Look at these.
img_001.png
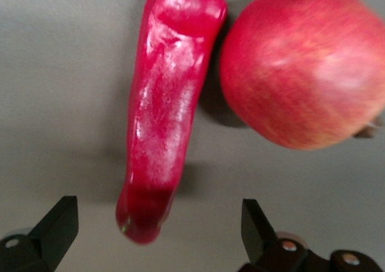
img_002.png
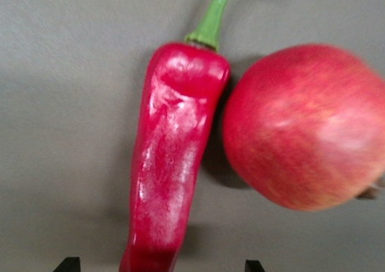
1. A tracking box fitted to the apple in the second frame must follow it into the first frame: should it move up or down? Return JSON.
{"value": "up"}
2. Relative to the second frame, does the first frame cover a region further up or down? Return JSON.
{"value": "down"}
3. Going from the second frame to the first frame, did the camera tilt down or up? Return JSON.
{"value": "down"}
